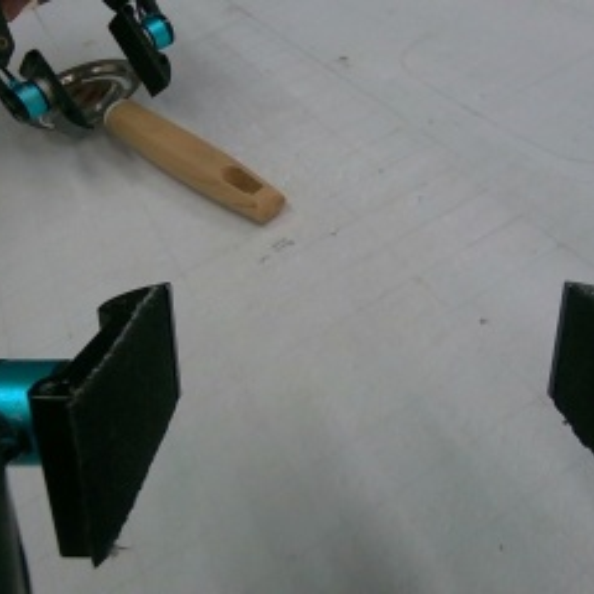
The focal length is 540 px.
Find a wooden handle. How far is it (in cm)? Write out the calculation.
Pixel: (169, 144)
Endpoints: (182, 179), (206, 141)
Apparent size = √((206 - 182)² + (179 - 141)²) = 45 px
True size ≈ 2.1 cm
Depth = focal length · true size / apparent size = 540 · 2.1 / 45 = 25.2 cm
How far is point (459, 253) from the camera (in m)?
0.19
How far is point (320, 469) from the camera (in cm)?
15.3
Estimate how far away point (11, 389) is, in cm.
7.5
